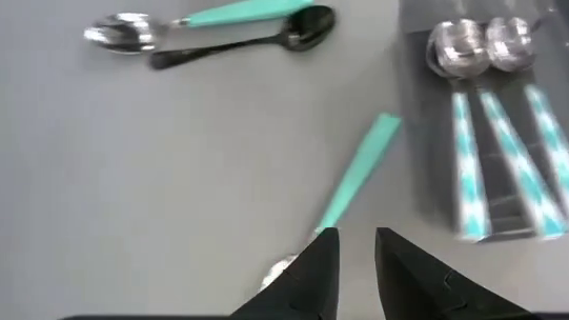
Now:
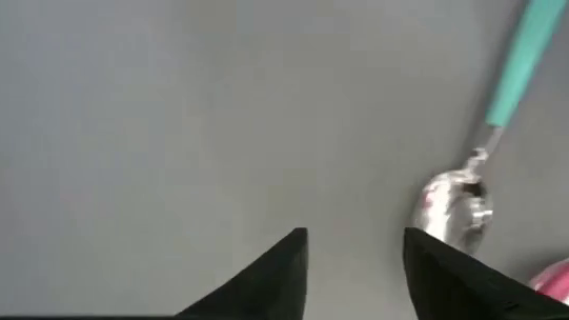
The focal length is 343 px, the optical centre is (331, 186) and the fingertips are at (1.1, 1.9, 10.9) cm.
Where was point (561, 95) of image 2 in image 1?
[373, 213]
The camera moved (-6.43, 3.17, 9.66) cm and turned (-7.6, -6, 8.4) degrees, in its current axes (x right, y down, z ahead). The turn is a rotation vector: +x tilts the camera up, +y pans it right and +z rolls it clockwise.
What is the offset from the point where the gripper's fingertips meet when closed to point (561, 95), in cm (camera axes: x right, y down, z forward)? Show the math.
Match in image 1: (373, 213)
Lens distortion: small
Corrected for the turn = (373, 213) rotated by (7.6, 6, -8.4) degrees = (410, 158)
Shift in x = 410 - 561 = -151 px
Pixels from centre = 410 - 331 = 79 px
Depth = (focal length * move right - pixels from centre * move ahead) / shift = (343 * (-6.43) - 79 * 9.66) / (-151) = (-2205.49 - 763.14) / (-151) = -2968.63 / (-151) = 19.7 cm
Right of the camera ~ 13.4 cm
Down from the camera ~ -5.3 cm
From the fingertips = (right, down, depth) - fingertips = (13.4, -5.3, 19.7) - (1.1, 1.9, 10.9) = (12.3, -7.2, 8.8) cm
Between the fingers? no
